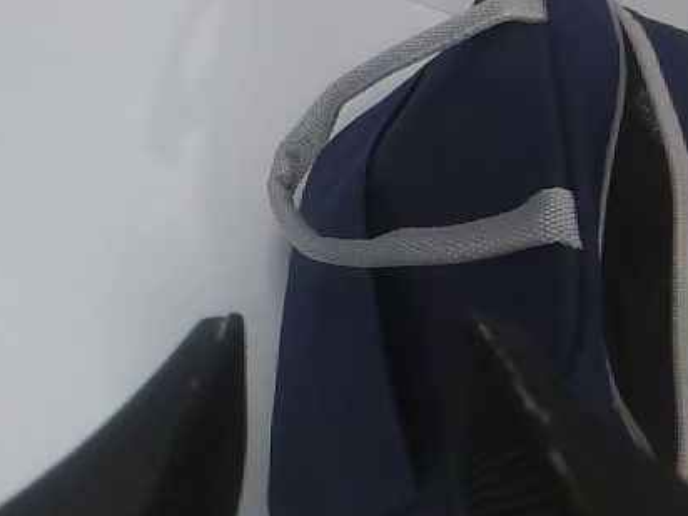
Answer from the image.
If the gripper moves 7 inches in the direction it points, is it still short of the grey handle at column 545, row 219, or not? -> No
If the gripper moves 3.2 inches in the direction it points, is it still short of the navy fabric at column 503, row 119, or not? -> Yes
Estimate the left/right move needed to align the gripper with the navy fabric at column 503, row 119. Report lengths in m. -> Probably 0.055 meters to the right.
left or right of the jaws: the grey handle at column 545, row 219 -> I'd say right.
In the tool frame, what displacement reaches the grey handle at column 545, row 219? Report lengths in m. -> Shift 0.060 meters to the right, 0.033 meters down and 0.132 meters forward.
